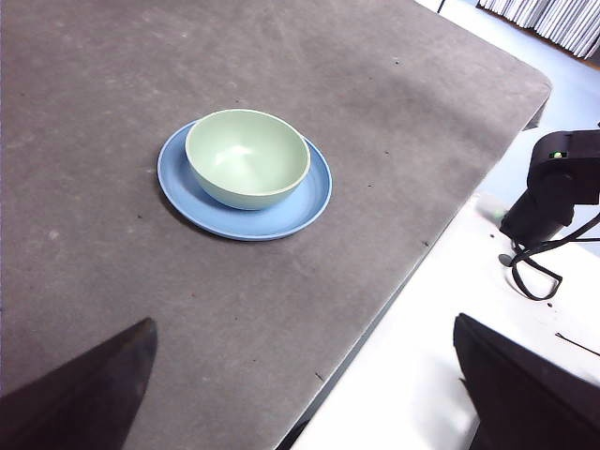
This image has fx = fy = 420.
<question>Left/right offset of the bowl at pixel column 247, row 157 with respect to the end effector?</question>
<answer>76 millimetres left</answer>
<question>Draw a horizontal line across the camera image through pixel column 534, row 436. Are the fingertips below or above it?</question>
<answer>above</answer>
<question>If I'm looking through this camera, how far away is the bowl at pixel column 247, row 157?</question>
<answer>528 millimetres</answer>
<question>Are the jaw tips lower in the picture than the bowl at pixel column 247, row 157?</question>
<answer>yes</answer>
